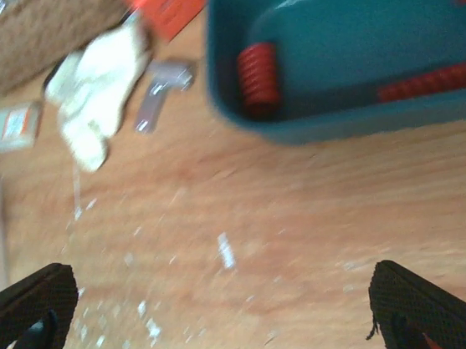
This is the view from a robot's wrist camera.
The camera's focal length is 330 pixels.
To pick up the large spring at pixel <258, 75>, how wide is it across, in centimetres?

3.2 centimetres.

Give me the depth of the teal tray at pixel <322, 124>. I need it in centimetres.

19.5 centimetres.

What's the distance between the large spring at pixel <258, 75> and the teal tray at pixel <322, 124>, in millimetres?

83 millimetres.

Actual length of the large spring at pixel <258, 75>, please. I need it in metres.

0.058 metres.

